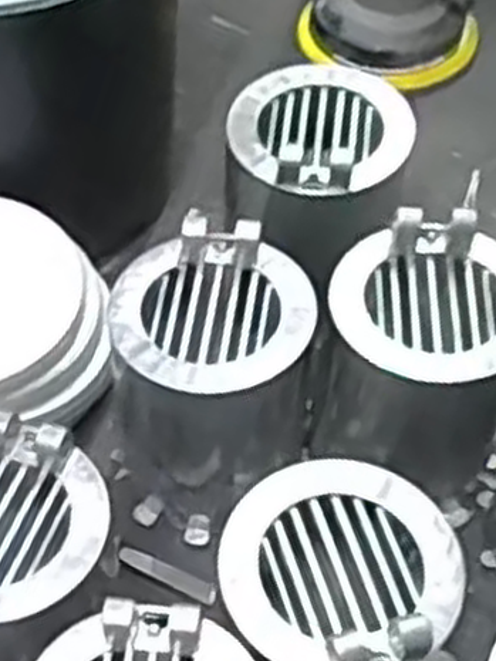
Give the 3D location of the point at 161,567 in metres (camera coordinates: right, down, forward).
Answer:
(-0.041, 0.113, 0.497)

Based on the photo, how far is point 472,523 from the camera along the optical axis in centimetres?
52.5

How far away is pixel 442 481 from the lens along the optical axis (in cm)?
49.6

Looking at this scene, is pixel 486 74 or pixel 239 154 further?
pixel 486 74

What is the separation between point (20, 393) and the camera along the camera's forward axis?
49.7cm

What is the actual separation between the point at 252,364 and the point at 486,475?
0.158m

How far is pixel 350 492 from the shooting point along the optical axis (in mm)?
405

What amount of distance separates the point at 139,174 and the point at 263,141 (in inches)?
4.52

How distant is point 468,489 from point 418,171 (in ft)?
0.762

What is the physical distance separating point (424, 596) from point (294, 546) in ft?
0.162

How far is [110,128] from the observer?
60.3 centimetres

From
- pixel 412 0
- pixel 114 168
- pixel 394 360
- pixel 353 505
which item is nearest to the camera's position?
pixel 353 505

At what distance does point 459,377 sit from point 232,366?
0.301 feet

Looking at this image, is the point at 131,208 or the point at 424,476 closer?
the point at 424,476

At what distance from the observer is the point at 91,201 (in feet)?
2.041

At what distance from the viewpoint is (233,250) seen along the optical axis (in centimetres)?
48.1

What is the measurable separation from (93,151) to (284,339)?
8.18 inches

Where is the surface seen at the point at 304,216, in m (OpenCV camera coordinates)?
(0.026, -0.053, 0.536)

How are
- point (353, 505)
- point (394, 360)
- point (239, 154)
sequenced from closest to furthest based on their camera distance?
point (353, 505) → point (394, 360) → point (239, 154)

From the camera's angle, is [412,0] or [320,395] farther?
[412,0]

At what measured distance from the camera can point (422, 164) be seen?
0.692 m

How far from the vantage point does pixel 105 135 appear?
0.603 meters

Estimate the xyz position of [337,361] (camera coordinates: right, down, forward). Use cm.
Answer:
(3.8, 1.5, 47.1)
